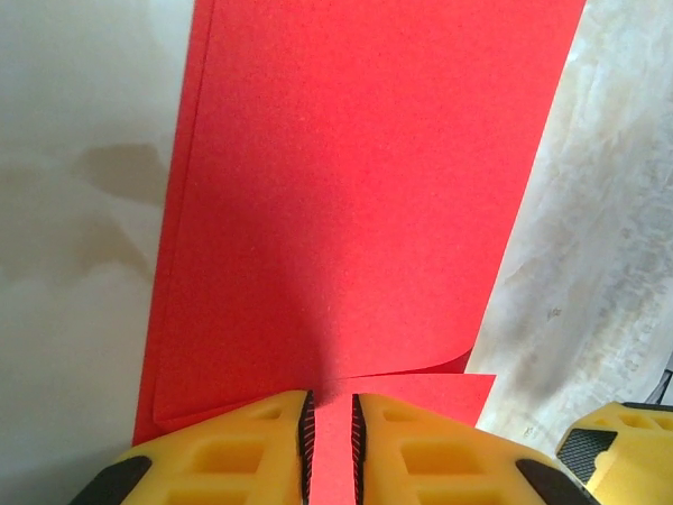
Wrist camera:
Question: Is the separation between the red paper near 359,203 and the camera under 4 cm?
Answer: No

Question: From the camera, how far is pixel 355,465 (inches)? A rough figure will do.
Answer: 4

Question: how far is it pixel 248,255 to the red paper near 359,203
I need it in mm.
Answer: 25

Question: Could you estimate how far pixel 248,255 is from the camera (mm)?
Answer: 72

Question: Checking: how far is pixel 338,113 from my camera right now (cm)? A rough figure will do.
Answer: 7

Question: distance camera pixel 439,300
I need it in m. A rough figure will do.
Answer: 0.12

